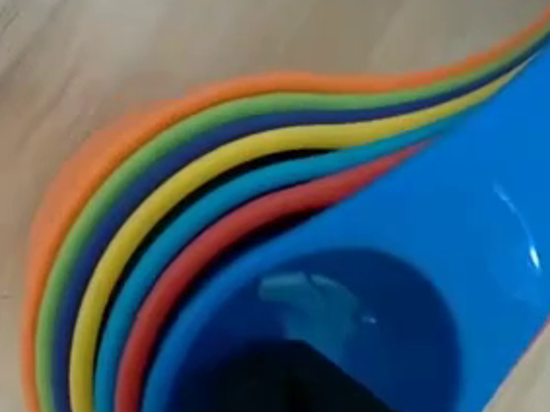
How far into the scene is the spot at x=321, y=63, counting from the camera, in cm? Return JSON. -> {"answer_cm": 15.4}
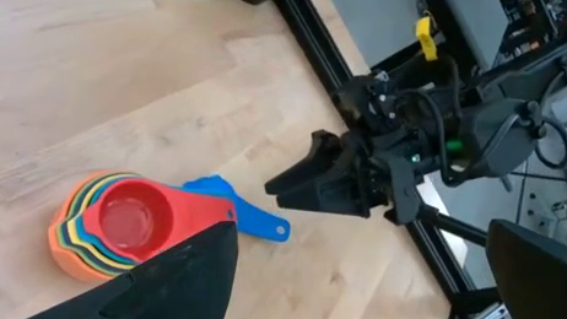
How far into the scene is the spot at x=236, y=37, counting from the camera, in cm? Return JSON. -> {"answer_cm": 55.7}
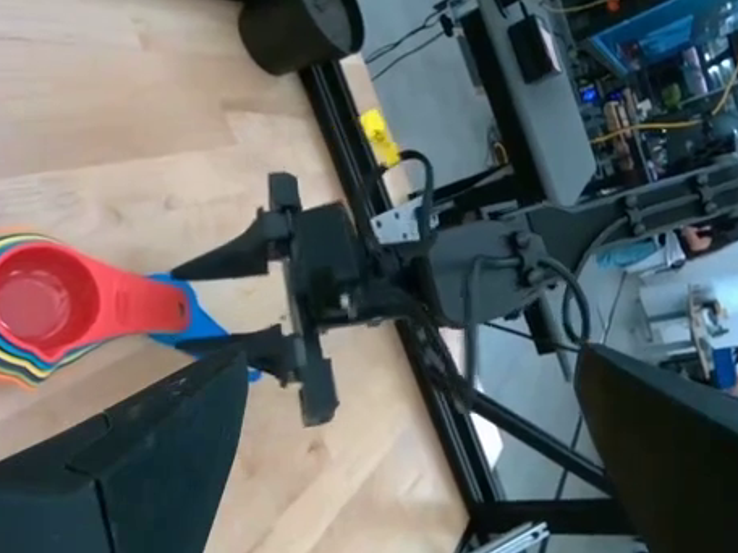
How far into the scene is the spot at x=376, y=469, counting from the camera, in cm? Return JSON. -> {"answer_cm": 58.7}
